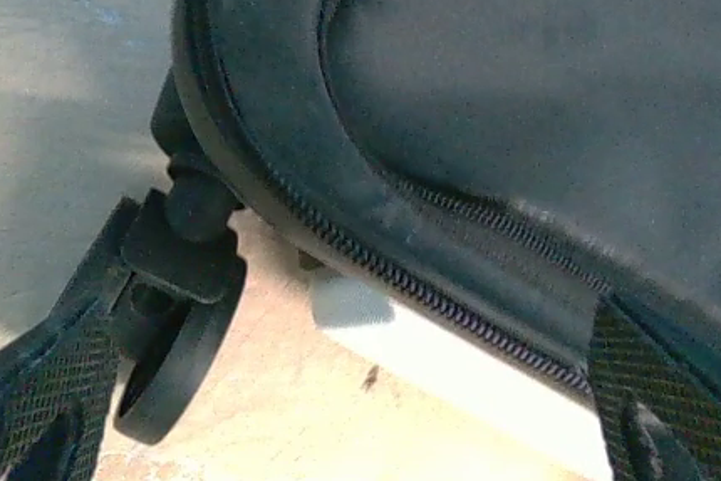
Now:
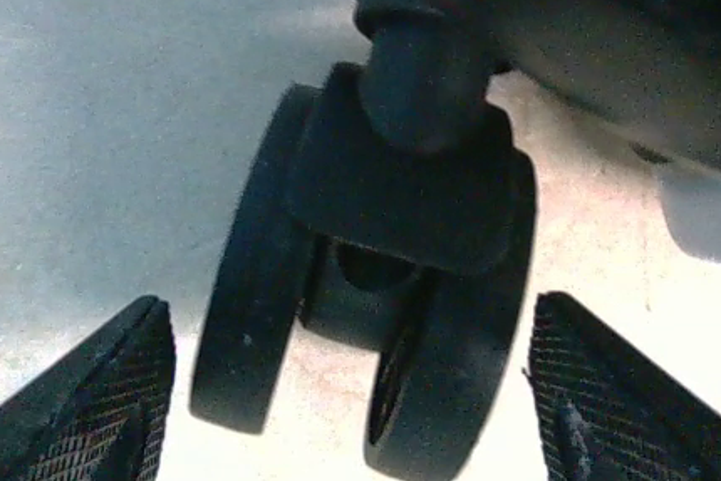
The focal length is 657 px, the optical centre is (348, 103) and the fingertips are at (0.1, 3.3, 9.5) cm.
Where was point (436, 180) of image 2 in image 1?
[198, 255]
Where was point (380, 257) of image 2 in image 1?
[160, 295]
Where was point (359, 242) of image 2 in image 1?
[157, 279]
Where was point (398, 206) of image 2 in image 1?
[178, 265]
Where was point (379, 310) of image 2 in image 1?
[147, 328]
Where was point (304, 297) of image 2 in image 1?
[114, 315]
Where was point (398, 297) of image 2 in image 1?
[159, 320]
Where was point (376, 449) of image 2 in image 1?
[122, 420]
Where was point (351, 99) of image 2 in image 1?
[158, 209]
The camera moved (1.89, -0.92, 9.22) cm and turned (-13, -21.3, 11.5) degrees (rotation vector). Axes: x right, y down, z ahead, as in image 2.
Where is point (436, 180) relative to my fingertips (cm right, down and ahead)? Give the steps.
In image 1: (198, 255)
Lens distortion: small
With the camera's turn undone = (198, 255) rotated by (13, 21.3, -11.5) degrees = (463, 103)
Parallax in y = 103 - 180 = -77 px
Pixels from centre = 103 - 103 = 0 px
Depth = (focal length × move down - pixels from centre × move ahead) / parallax = (657 × (-0.92) - 0 × 9.22) / (-77) = (-604.44 - 0) / (-77) = -604.44 / (-77) = 7.8 cm
Right of the camera = (x - centre x) × depth / focal length = (436 - 348) × 7.8 / 657 = 1.0 cm
Down from the camera = (y - centre y) × depth / focal length = (180 - 103) × 7.8 / 657 = 0.9 cm
Offset = (right, down, depth) - fingertips = (1.0, 0.9, 7.8) - (0.1, 3.3, 9.5) = (0.9, -2.4, -1.7) cm
Between the fingers? no
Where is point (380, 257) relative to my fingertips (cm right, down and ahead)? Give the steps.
In image 1: (160, 295)
Lens distortion: small
With the camera's turn undone = (160, 295) rotated by (13, 21.3, -11.5) degrees = (436, 145)
Parallax in y = 145 - 257 = -112 px
Pixels from centre = 145 - 103 = 42 px
Depth = (focal length × move down - pixels from centre × move ahead) / parallax = (657 × (-0.92) - 42 × 9.22) / (-112) = (-604.44 - 387.24) / (-112) = -991.68 / (-112) = 8.9 cm
Right of the camera = (x - centre x) × depth / focal length = (380 - 348) × 8.9 / 657 = 0.4 cm
Down from the camera = (y - centre y) × depth / focal length = (257 - 103) × 8.9 / 657 = 2.1 cm
Offset = (right, down, depth) - fingertips = (0.4, 2.1, 8.9) - (0.1, 3.3, 9.5) = (0.3, -1.2, -0.6) cm
Between the fingers? maybe
